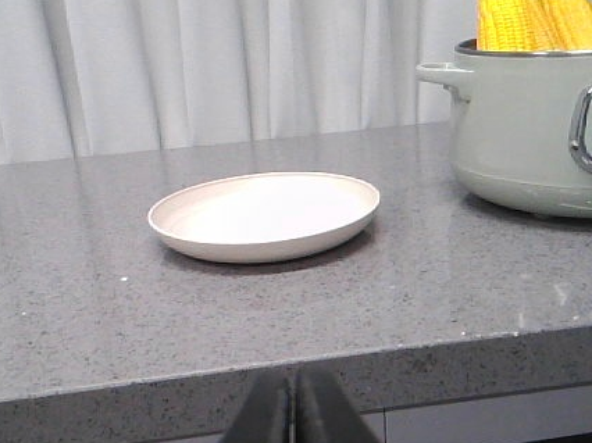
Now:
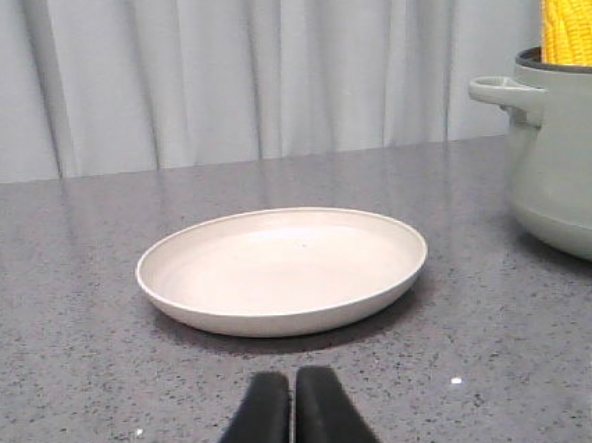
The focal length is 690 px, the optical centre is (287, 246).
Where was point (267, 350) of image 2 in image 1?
[252, 272]
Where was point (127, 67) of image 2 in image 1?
[134, 58]
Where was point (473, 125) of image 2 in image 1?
[439, 111]
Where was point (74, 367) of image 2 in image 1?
[101, 285]
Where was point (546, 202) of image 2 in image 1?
[476, 161]
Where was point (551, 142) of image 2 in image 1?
[477, 112]
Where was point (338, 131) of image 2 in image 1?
[321, 115]
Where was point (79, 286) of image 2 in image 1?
[100, 235]
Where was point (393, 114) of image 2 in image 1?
[369, 100]
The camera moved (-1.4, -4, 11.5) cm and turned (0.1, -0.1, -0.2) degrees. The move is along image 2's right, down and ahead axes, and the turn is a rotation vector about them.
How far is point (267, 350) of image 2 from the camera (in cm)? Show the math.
Same point in image 1: (252, 272)
Lens distortion: small
With the camera's turn undone = (252, 272) rotated by (-0.1, 0.1, 0.2) degrees = (253, 273)
Disparity in y = 273 - 350 = -77 px
Pixels from centre = 273 - 246 = 27 px
Depth = (focal length * move down - pixels from centre * move ahead) / disparity = (690 * (-4) - 27 * 11.5) / (-77) = (-2760 - 310.5) / (-77) = -3070.5 / (-77) = 39.9 cm
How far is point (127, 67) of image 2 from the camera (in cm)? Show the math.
Same point in image 1: (134, 58)
Lens distortion: small
With the camera's turn undone = (134, 58) rotated by (-0.1, 0.1, 0.2) degrees = (136, 59)
Disparity in x = 136 - 127 = 9 px, too small to triangulate
Estimated depth: about 82.8 cm
